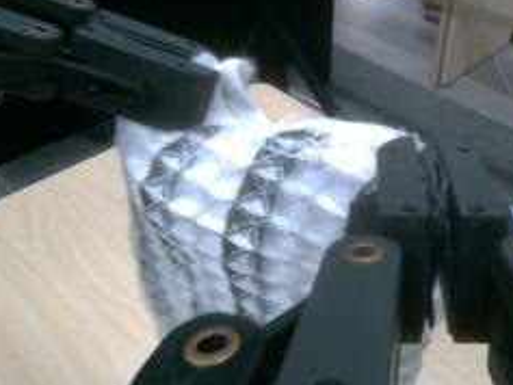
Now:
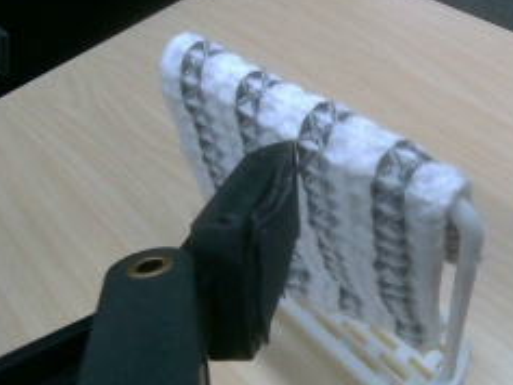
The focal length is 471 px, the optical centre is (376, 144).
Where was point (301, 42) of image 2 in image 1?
hidden
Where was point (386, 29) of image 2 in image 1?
hidden
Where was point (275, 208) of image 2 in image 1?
on the gripper
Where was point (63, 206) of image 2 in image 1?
out of view
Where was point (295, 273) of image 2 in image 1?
out of view
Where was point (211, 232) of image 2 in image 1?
on the gripper
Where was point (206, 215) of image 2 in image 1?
on the gripper
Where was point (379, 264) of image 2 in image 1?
out of view
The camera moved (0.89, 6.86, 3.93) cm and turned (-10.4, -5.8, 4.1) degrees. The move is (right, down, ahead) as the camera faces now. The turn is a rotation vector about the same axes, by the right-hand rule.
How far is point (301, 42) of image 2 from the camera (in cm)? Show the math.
Same point in image 1: hidden, so can't triangulate
Estimated depth ~ 51.4 cm
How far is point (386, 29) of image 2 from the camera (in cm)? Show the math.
Same point in image 1: hidden, so can't triangulate
Estimated depth ~ 52.0 cm
